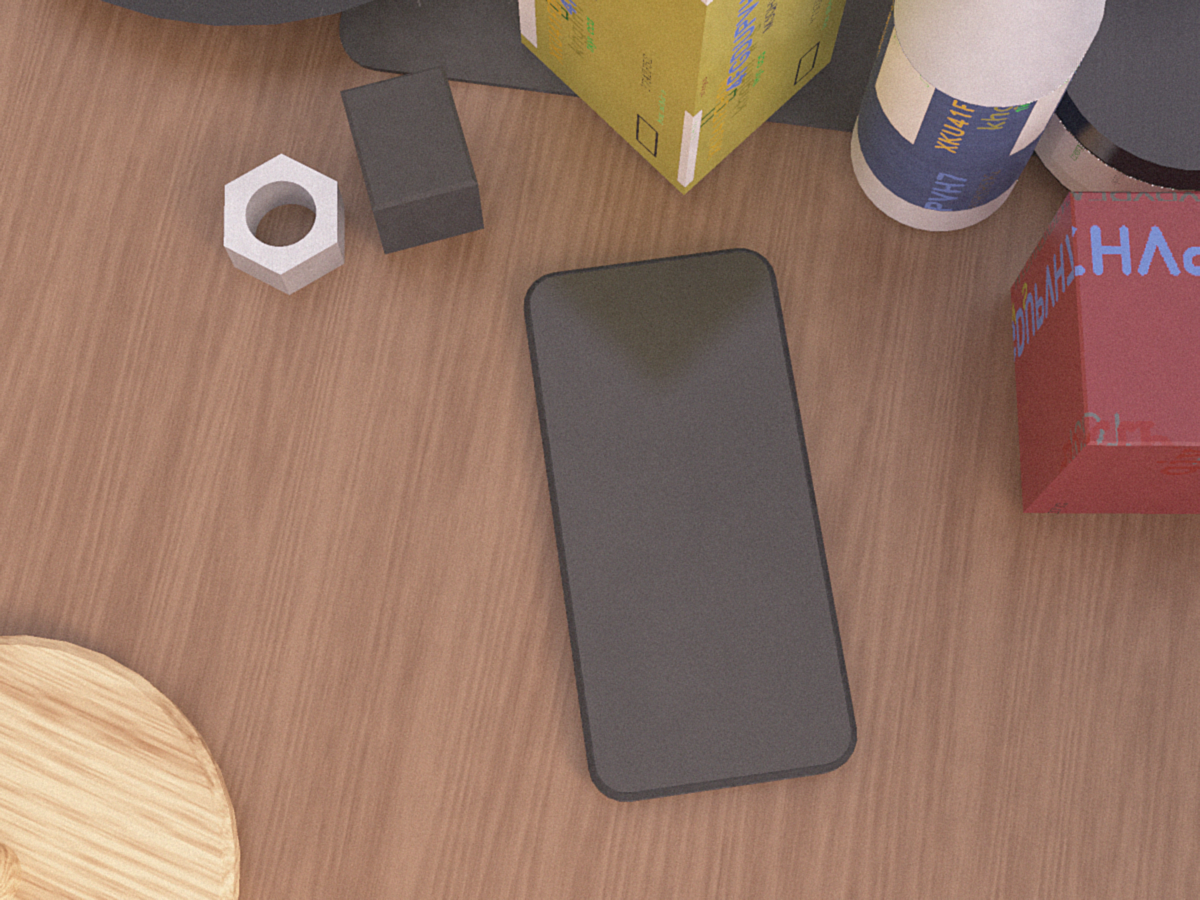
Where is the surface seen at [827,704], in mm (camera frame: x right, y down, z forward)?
(62, 69, 517)

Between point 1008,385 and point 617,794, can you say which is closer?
point 617,794

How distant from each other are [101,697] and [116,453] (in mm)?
73

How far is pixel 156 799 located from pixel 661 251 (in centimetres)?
21.0

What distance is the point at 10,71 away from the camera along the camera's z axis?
574 mm

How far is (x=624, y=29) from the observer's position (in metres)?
0.504

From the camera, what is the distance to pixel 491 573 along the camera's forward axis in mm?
534

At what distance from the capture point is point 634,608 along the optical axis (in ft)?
1.717

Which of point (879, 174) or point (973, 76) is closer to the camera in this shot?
point (973, 76)

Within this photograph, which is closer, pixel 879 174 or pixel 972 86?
pixel 972 86

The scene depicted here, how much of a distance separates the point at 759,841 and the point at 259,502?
16.8cm

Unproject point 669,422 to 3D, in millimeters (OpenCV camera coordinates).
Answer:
(20, -8, 538)

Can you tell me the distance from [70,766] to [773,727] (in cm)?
18.7

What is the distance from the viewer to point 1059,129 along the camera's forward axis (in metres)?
0.540

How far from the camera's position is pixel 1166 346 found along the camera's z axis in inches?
18.76

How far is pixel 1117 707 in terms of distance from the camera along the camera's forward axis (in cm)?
52.5

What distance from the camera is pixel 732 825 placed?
0.516 metres
